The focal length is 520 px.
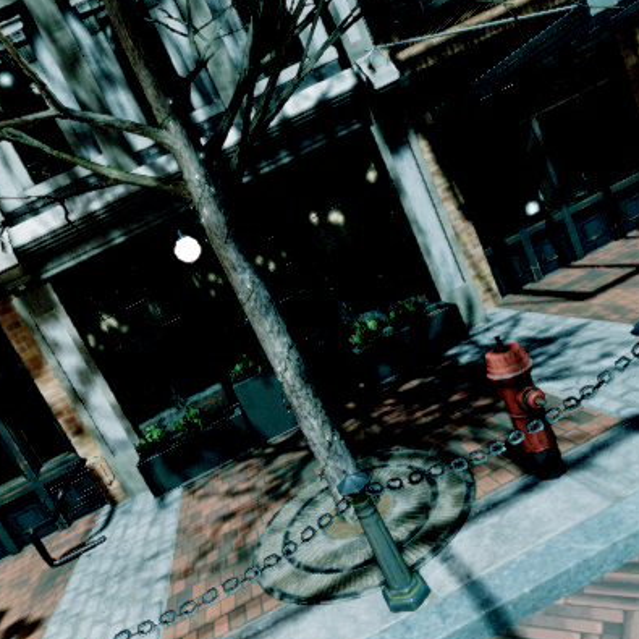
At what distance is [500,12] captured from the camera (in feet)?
24.7

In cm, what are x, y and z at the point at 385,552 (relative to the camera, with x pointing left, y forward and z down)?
(-38, 296, 137)

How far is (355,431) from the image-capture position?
5.75m

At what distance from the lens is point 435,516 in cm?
366

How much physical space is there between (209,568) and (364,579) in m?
1.64

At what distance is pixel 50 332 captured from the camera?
642 cm

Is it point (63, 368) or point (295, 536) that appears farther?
point (63, 368)

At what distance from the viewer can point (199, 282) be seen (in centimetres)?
686

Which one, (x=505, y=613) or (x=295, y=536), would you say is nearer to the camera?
(x=505, y=613)

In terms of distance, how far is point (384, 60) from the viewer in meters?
6.42

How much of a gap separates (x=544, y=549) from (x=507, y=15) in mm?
7198

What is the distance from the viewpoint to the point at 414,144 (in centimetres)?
697

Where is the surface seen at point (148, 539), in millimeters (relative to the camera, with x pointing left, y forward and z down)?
(1855, 5298, 2381)

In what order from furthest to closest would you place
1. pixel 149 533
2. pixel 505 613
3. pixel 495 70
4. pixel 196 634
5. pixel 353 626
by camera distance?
pixel 495 70
pixel 149 533
pixel 196 634
pixel 353 626
pixel 505 613

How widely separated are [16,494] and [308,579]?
5049 millimetres

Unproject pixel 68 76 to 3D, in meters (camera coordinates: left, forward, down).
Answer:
(3.01, 6.18, -2.86)

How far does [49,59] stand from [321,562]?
6.47 meters

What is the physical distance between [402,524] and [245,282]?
2094 mm

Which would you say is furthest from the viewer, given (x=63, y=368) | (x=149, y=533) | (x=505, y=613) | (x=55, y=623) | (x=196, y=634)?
(x=63, y=368)

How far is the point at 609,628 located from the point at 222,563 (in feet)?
9.57

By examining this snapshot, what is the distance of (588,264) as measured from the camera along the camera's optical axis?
7.88 m

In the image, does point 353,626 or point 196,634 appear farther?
point 196,634

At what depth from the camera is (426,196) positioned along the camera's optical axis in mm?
7131
